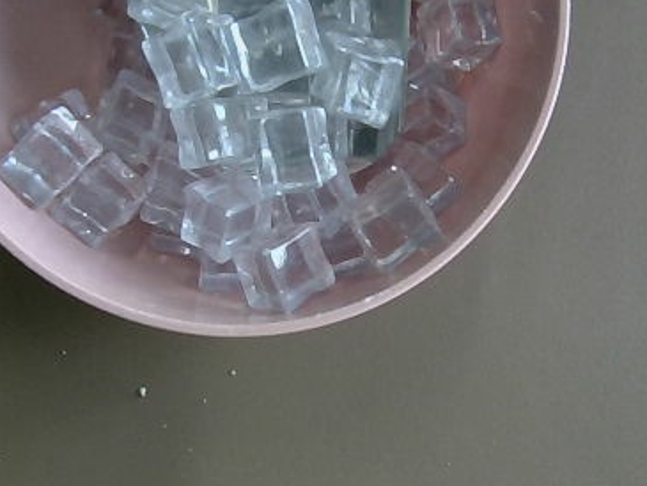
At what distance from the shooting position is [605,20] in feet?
1.14

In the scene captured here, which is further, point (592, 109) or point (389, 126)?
point (592, 109)

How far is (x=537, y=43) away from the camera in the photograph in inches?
10.31

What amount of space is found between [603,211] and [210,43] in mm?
181

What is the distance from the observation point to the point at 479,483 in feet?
1.09

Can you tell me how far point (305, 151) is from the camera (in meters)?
0.25

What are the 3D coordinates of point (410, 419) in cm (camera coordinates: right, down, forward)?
(3.6, 7.3, 33.4)

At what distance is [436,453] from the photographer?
1.094 ft

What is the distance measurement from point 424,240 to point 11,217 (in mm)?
128

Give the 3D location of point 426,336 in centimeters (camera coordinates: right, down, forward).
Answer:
(4.3, 3.9, 33.7)

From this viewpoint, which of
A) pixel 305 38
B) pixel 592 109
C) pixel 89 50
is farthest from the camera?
pixel 592 109

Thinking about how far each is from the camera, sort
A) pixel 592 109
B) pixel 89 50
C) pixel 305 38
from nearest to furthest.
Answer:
pixel 305 38
pixel 89 50
pixel 592 109

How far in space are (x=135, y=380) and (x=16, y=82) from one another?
123 millimetres

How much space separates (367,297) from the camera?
24.1 centimetres

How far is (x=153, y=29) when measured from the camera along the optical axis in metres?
0.26

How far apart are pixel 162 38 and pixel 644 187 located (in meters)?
0.21

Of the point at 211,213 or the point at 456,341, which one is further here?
the point at 456,341

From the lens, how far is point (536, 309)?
13.31 inches

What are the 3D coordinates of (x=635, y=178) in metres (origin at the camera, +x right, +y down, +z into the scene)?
(0.130, -0.027, 0.342)

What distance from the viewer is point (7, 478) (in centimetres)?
33.0

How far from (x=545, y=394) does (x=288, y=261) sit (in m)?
0.14

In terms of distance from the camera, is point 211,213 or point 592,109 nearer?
point 211,213

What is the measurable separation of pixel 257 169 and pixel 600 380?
0.18m
